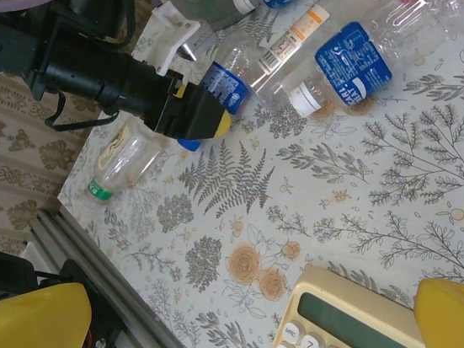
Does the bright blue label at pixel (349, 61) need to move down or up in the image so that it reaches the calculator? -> down
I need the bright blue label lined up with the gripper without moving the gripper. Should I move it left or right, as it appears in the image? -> left
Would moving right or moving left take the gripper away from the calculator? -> left
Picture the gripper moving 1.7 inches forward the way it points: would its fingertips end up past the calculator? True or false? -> false
